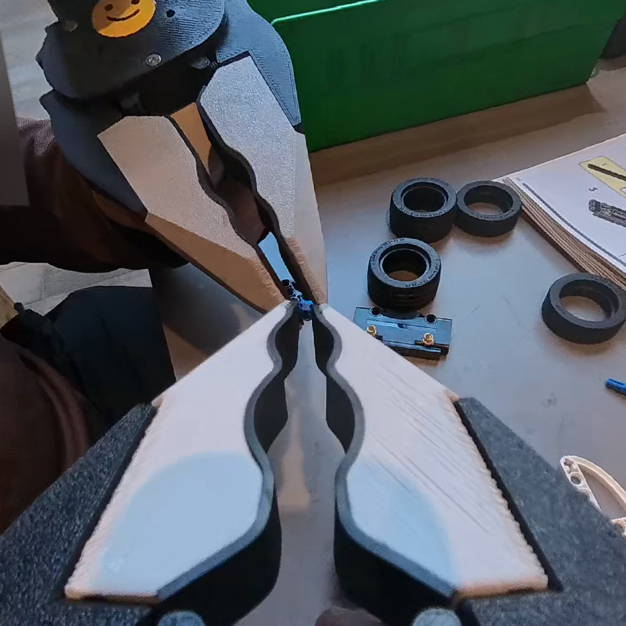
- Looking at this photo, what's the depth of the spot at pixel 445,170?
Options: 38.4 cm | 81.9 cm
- 38.4 cm
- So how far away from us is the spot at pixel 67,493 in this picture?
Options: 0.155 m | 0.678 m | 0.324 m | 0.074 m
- 0.074 m
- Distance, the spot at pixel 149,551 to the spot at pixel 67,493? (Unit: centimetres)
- 1.9 cm
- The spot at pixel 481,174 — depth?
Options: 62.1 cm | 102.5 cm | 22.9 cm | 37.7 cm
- 37.7 cm
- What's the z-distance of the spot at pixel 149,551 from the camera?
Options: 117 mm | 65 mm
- 65 mm
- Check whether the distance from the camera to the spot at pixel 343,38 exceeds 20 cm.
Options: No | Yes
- Yes
